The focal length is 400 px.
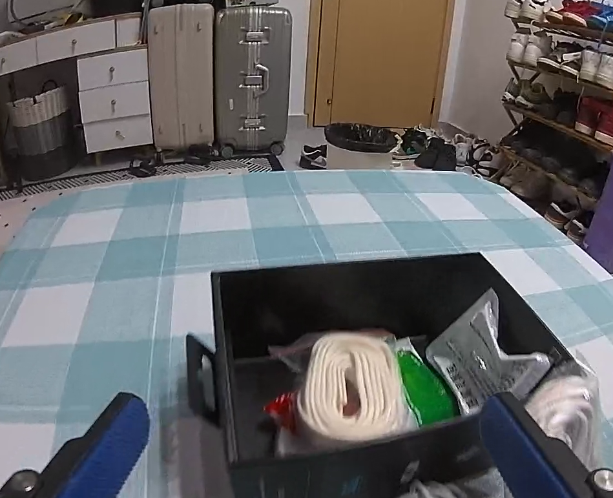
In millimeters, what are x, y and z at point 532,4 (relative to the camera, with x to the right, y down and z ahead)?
(955, -1082, 1267)

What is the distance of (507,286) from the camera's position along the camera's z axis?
221mm

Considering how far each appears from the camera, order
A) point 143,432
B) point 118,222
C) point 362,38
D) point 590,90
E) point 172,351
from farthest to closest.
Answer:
point 362,38 → point 590,90 → point 118,222 → point 172,351 → point 143,432

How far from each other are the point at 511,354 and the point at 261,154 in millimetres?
1815

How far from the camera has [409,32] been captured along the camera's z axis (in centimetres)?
220.1

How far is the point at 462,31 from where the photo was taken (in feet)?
7.256

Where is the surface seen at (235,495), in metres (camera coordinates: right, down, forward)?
(-0.029, 0.096, 0.133)

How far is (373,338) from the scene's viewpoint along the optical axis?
0.226 m

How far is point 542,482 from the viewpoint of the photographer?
0.211ft

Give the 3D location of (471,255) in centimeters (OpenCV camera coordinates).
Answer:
(11.0, 0.3, 24.9)

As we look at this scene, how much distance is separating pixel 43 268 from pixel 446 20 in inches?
104.79

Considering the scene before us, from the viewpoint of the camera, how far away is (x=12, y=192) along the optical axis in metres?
1.555

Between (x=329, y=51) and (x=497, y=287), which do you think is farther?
(x=329, y=51)

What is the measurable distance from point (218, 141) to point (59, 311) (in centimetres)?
171.4

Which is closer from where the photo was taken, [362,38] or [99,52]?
[99,52]

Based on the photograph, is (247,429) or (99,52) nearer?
(247,429)

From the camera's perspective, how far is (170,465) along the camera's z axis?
0.184 m

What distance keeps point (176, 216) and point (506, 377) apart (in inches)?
14.25

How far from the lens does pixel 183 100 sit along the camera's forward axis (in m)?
1.695

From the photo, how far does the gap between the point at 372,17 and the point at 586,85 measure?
141.5cm

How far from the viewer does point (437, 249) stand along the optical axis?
0.398 meters

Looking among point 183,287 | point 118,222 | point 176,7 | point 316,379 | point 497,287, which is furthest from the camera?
point 176,7

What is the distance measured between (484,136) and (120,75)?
6.714ft
